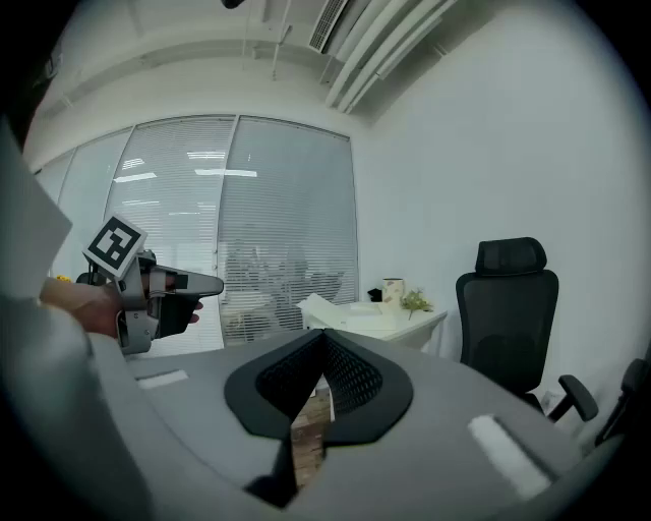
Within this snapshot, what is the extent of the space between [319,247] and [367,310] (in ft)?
1.854

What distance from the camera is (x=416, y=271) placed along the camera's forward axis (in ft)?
3.340

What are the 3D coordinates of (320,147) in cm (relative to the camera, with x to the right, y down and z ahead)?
(-4.6, -97.5, 121.3)

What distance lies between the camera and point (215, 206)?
2.869 ft

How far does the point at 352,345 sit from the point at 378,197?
1.514m

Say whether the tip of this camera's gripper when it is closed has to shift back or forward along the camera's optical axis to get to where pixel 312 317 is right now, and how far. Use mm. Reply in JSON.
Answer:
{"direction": "forward", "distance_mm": 775}

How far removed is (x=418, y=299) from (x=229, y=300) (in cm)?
124.4

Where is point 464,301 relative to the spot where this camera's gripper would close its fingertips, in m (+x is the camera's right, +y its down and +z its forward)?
(0.616, 0.151, 0.419)

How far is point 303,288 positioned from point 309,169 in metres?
0.949

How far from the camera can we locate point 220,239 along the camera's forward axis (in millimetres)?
900

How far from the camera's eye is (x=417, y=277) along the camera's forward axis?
39.60 inches

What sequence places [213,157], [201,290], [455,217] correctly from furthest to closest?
[213,157] → [455,217] → [201,290]

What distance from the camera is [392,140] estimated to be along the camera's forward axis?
117.3 centimetres

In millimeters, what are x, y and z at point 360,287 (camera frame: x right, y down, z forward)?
(284, 264, 1226)

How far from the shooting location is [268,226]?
102.1cm

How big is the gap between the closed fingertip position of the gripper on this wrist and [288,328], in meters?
1.076

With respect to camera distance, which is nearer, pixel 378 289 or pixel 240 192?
pixel 240 192

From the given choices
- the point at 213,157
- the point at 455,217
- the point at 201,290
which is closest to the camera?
the point at 201,290

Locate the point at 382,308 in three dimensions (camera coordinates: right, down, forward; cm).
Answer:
(32.0, 30.1, 80.8)

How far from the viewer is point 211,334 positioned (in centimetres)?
80.8

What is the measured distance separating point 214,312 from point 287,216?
0.830 meters

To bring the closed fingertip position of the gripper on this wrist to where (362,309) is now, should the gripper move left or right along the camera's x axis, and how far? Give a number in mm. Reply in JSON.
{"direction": "right", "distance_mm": 243}

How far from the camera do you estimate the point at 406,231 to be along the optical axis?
110.3cm

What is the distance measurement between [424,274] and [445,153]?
840mm

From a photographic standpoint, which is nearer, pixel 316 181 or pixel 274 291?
pixel 274 291

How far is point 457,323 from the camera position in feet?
2.329

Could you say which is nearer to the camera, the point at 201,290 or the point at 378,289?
the point at 201,290
